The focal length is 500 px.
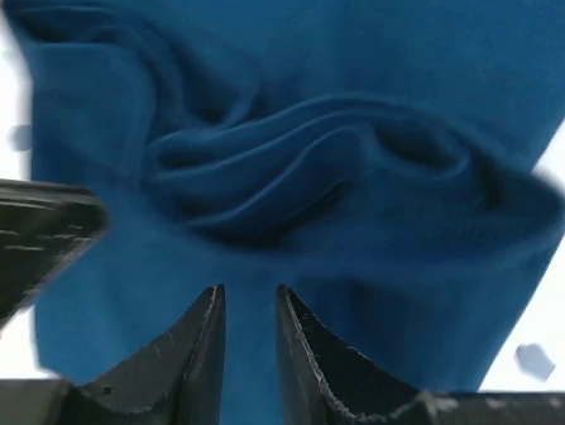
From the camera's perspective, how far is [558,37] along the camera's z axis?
13.6 centimetres

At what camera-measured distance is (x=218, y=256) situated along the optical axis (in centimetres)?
16.7

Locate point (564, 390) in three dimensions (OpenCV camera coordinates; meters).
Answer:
(0.098, 0.062, 0.175)

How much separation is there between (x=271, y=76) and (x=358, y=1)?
3.3cm

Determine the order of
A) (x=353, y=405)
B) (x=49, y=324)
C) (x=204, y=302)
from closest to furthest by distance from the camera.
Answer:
(x=353, y=405) → (x=204, y=302) → (x=49, y=324)

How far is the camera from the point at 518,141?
142mm

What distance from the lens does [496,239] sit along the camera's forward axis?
0.15m

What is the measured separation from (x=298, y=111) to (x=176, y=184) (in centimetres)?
4.4

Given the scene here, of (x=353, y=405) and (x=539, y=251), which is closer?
(x=353, y=405)

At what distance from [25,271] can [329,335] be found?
0.331 ft

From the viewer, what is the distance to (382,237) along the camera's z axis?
157mm

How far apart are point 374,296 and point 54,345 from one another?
6.22 inches

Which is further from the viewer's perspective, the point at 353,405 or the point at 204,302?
the point at 204,302

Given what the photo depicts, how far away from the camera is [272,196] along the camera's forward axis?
0.15 meters

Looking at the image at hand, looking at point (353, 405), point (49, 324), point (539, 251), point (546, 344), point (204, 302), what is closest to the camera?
point (353, 405)

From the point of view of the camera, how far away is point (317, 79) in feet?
0.50

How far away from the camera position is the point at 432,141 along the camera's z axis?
0.14m

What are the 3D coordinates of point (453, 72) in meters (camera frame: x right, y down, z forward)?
(0.047, -0.038, 0.142)

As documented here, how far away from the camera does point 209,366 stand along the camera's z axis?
112 millimetres

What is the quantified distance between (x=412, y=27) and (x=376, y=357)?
10.4 centimetres

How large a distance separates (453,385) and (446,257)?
0.05 m

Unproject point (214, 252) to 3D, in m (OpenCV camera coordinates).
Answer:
(-0.023, 0.013, 0.166)

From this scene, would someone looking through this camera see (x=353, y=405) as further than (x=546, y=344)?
No
